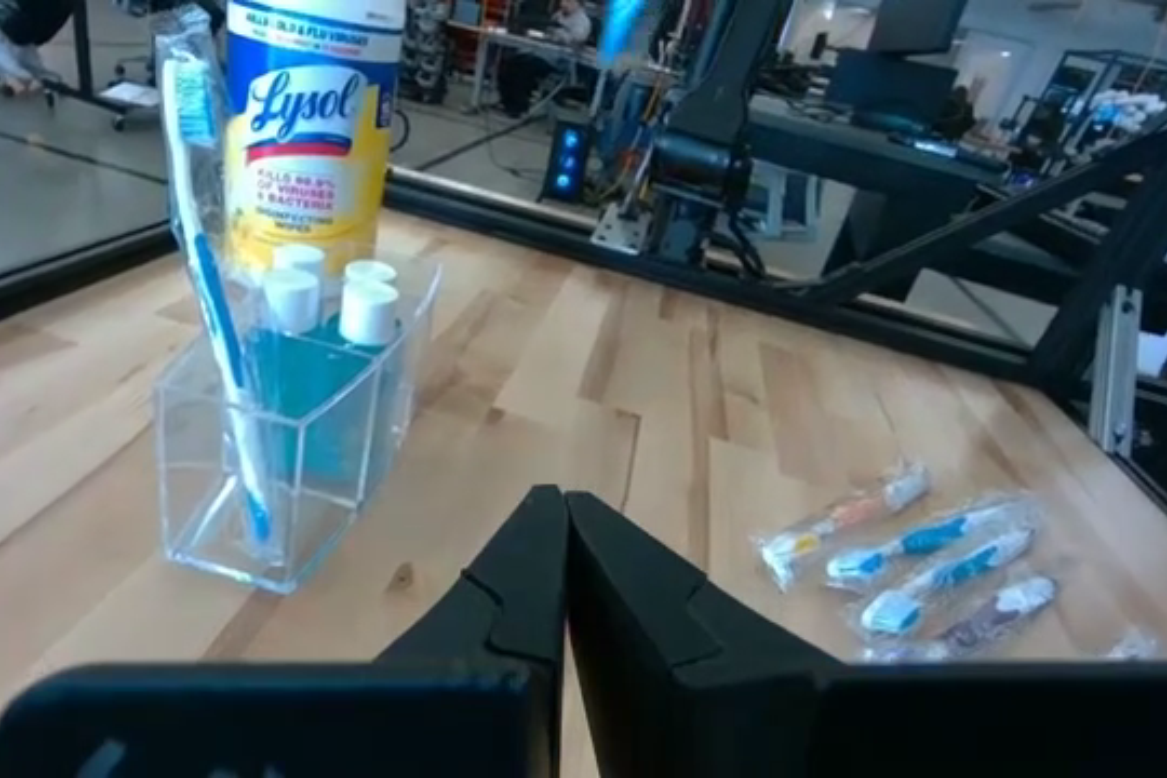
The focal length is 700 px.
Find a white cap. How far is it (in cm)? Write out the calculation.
Pixel: (370, 299)
Endpoints: (366, 345), (371, 283)
Size in the image = sqrt((371 - 366)^2 + (345 - 283)^2) = 62 px
Physical size ≈ 2.6 cm
Depth = focal length * physical size / size in the image = 700 * 2.6 / 62 = 29.4 cm
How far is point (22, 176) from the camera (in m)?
3.046
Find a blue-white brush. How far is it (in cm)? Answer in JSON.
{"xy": [186, 109], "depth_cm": 25.7}
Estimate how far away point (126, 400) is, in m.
0.351
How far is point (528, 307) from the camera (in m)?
0.564
